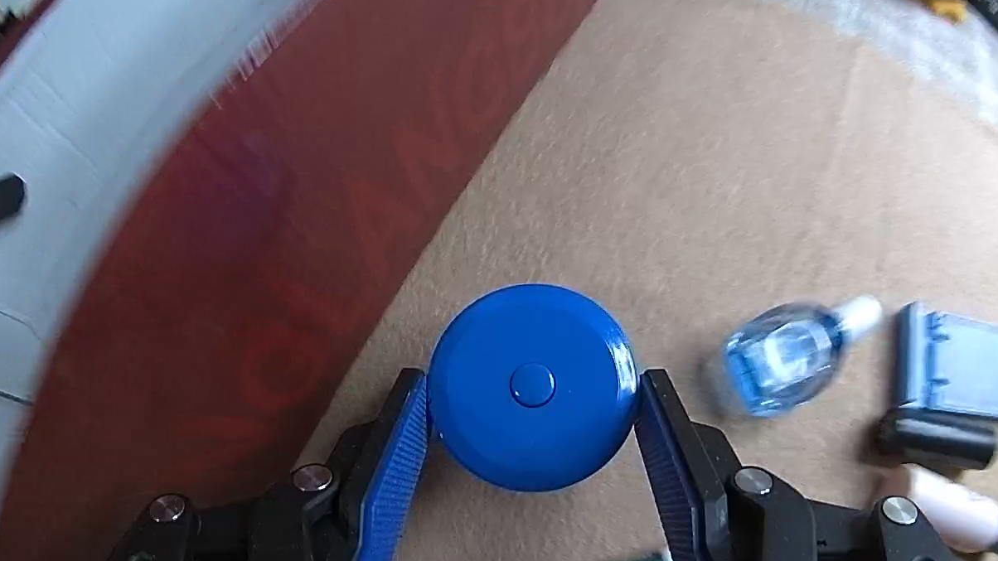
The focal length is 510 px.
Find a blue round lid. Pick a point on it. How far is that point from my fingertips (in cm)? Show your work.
Where the fingertips would meet: pixel (535, 389), depth ≈ 12.9 cm
Blue round lid: pixel (530, 382), depth ≈ 11.2 cm
Ahead = object depth − fingertip depth = 11.2 − 12.9 = -1.7 cm
Right of the fingertips ≈ -0.1 cm
Down from the fingertips ≈ -0.7 cm
Distance = √(ahead² + right² + down²) = √((-1.7)² + (-0.1)² + (-0.7)²) = 1.8 cm
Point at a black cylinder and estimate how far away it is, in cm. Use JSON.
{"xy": [927, 438], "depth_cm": 11.9}
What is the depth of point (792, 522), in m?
0.063
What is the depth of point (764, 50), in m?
0.202
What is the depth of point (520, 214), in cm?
17.4
